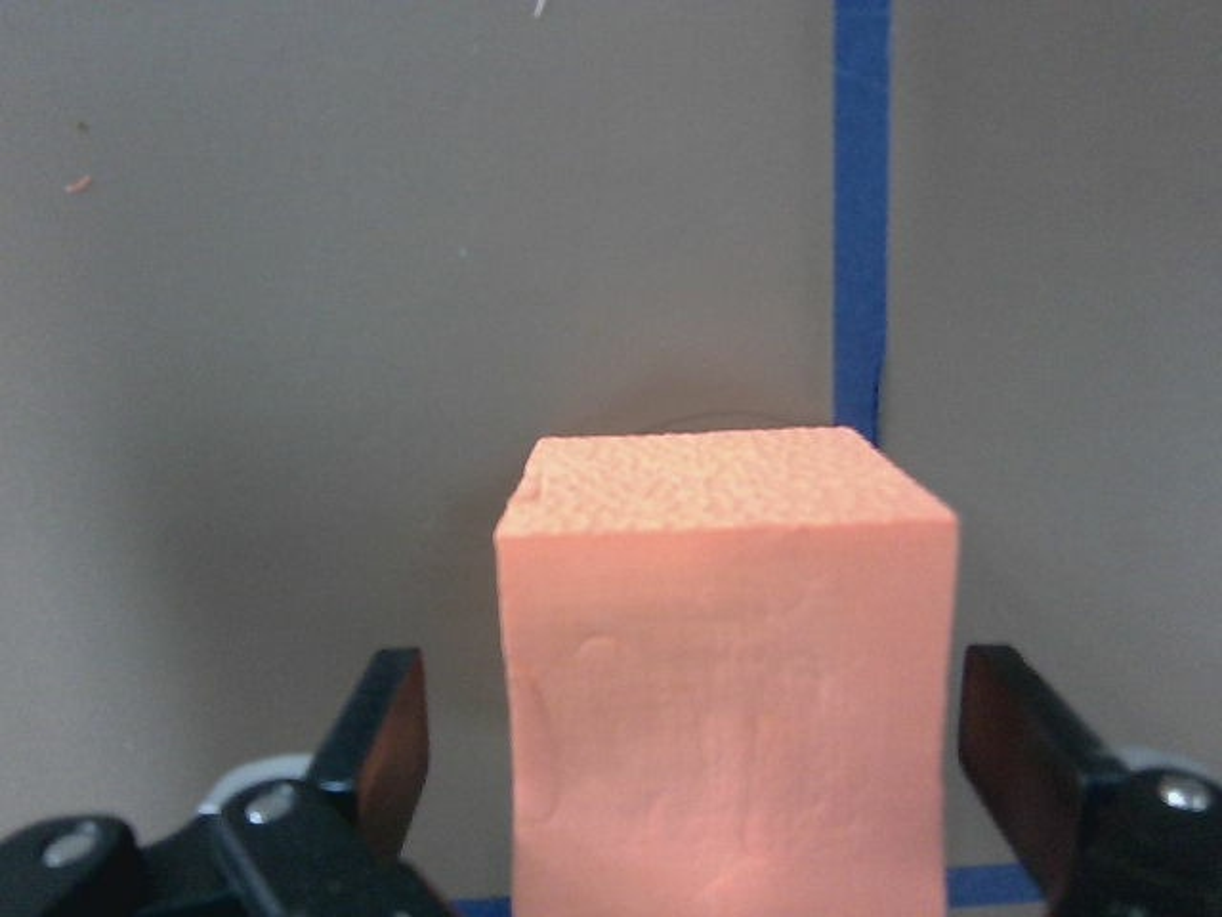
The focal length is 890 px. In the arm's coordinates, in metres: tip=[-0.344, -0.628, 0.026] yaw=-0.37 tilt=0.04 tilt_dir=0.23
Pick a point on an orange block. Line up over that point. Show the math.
Orange block: pixel (726, 669)
Going straight down, the gripper lands at: (691, 672)
Error right in the image ≈ 0.003 m
Error up in the image ≈ 0.018 m
Image right, in the arm's axes = (cos(yaw), sin(yaw)) = (cos(-0.37), sin(-0.37)) = (0.932, -0.362)
Image up, in the arm's axes = (-sin(yaw), cos(yaw)) = (0.362, 0.932)
Move = error right × image right + error up × image up = 0.003 × (0.932, -0.362) + 0.018 × (0.362, 0.932) = (0.009, 0.016) m
Goal = tip + move = (-0.344, -0.628) + (0.009, 0.016) = (-0.335, -0.612) m
Length of the move = √(0.009² + 0.016²) = 0.018 m
Already lined up (within 0.02 m)? 0.018 < 0.02, so yes
